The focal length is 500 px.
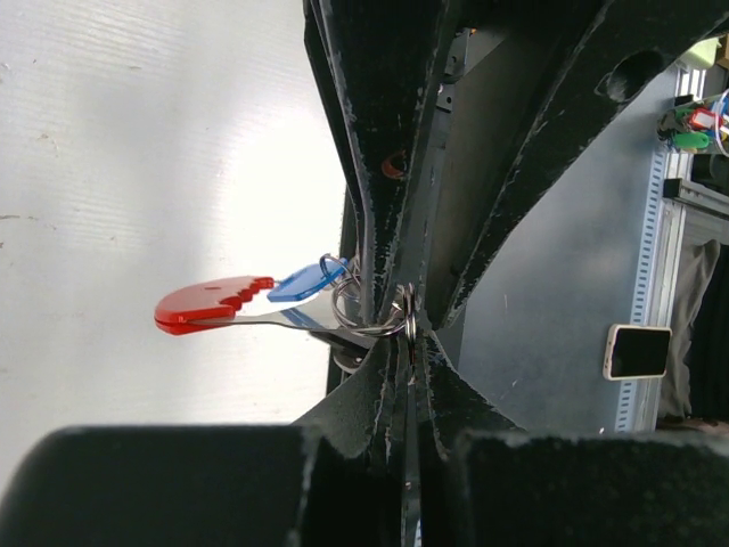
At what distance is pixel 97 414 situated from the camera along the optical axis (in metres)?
0.360

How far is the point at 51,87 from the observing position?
0.330 m

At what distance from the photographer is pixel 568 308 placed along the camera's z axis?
61.5cm

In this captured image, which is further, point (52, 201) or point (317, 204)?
point (317, 204)

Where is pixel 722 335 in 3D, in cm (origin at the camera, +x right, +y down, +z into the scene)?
(70.3, 12.2, 89.5)

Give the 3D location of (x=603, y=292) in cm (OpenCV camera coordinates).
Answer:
(32.9, 2.6, 64.9)

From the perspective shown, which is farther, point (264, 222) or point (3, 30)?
point (264, 222)

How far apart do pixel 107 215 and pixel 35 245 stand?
44mm

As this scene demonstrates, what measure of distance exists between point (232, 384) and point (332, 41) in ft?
1.205

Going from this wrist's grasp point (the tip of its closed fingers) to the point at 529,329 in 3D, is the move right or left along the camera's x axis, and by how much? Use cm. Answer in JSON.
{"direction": "right", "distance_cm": 18.4}

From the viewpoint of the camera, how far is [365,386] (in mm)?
96

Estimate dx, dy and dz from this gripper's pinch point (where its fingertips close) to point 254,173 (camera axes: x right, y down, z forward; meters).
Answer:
(-0.099, -0.097, 0.248)

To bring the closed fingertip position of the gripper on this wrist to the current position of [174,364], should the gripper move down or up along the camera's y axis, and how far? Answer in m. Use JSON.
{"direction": "down", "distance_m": 0.048}

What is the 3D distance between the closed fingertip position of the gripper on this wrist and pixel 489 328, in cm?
41.8

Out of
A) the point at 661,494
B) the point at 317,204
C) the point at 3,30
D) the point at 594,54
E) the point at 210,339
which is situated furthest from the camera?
the point at 317,204

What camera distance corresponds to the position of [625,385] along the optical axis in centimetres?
70.3

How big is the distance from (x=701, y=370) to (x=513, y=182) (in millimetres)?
1077

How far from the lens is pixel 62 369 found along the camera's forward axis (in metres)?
0.347

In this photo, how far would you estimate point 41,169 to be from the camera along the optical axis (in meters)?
0.331

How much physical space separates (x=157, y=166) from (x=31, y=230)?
0.282ft

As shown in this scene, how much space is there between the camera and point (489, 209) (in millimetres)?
97

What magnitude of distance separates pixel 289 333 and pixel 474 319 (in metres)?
0.212

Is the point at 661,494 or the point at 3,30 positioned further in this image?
the point at 3,30

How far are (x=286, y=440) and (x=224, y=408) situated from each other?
39.5 centimetres

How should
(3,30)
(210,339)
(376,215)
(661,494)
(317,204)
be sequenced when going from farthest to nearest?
(317,204)
(210,339)
(3,30)
(376,215)
(661,494)

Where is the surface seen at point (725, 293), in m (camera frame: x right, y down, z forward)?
(0.715, 0.039, 0.905)

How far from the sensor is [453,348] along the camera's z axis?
52.0cm
